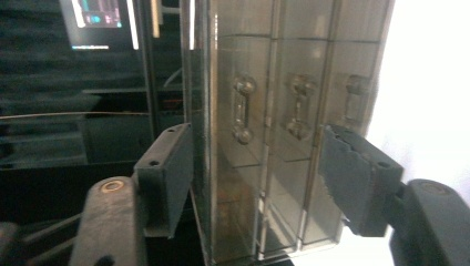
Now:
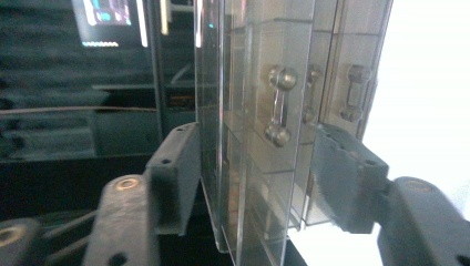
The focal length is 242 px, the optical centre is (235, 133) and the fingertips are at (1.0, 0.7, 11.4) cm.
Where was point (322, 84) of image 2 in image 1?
[317, 96]
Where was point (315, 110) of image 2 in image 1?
[311, 124]
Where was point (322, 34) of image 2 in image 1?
[316, 42]
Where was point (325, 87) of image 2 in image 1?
[321, 98]
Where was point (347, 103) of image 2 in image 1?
[345, 116]
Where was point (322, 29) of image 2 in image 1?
[316, 36]
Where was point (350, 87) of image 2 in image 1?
[348, 98]
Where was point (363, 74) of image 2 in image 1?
[361, 85]
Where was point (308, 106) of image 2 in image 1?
[304, 122]
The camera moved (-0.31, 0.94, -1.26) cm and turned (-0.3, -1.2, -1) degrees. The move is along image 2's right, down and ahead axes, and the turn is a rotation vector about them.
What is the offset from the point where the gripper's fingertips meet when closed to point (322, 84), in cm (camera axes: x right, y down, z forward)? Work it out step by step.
Same point in image 1: (317, 96)
Lens distortion: small
Without the rotation = (317, 96) rotated by (0.3, 1.2, 1) degrees = (323, 96)
Parallax in y = 96 - 84 = 12 px
Pixels from centre = 96 - 133 = -37 px
Depth = (focal length * move down - pixels from centre * move ahead) / parallax = (242 * 0.94 - (-37) * (-1.26)) / 12 = (227.48 - 46.62) / 12 = 180.86 / 12 = 15.1 cm
Right of the camera = (x - centre x) * depth / focal length = (322 - 235) * 15.1 / 242 = 5.4 cm
Down from the camera = (y - centre y) * depth / focal length = (84 - 133) * 15.1 / 242 = -3.1 cm
From the fingertips = (right, down, depth) - fingertips = (5.4, -3.1, 15.1) - (1.0, 0.7, 11.4) = (4.4, -3.8, 3.7) cm
Between the fingers? no
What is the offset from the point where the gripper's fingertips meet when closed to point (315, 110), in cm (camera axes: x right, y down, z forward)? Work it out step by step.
Same point in image 1: (311, 124)
Lens distortion: small
Without the rotation = (311, 124) rotated by (0.3, 1.2, 1) degrees = (317, 124)
Parallax in y = 124 - 110 = 14 px
Pixels from centre = 124 - 133 = -9 px
Depth = (focal length * move down - pixels from centre * move ahead) / parallax = (242 * 0.94 - (-9) * (-1.26)) / 14 = (227.48 - 11.34) / 14 = 216.14 / 14 = 15.4 cm
Right of the camera = (x - centre x) * depth / focal length = (315 - 235) * 15.4 / 242 = 5.1 cm
Down from the camera = (y - centre y) * depth / focal length = (110 - 133) * 15.4 / 242 = -1.5 cm
From the fingertips = (right, down, depth) - fingertips = (5.1, -1.5, 15.4) - (1.0, 0.7, 11.4) = (4.1, -2.2, 4.0) cm
Between the fingers? no
